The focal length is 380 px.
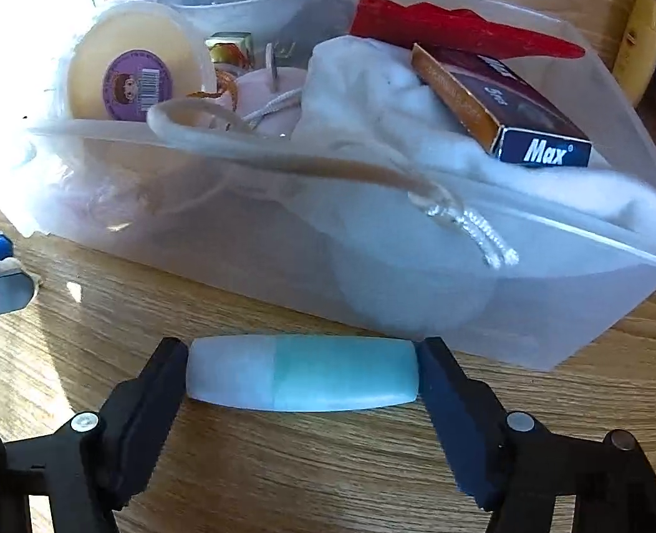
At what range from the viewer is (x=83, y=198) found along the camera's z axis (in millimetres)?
111

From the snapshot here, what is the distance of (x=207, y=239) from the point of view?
0.108 metres

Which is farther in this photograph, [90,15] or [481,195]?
[90,15]

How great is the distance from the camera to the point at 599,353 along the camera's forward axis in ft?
0.402

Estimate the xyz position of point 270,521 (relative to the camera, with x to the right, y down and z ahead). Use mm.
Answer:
(-16, 76, 95)

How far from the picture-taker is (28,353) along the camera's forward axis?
0.121 m

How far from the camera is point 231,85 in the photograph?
138mm

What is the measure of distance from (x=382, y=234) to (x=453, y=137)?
1.00 inches

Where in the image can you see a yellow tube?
[643, 45]

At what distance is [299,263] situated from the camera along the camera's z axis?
0.105 metres

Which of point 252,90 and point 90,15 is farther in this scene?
point 252,90

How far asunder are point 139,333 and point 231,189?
3.09 inches

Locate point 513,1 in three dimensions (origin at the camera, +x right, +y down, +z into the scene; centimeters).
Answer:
(15.7, -21.2, 23.2)

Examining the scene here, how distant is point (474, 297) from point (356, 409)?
0.048 metres

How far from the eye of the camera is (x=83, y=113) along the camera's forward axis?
0.309 feet

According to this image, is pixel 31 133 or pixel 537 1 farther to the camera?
pixel 537 1

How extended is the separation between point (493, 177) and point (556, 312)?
48mm

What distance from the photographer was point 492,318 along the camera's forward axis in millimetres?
101
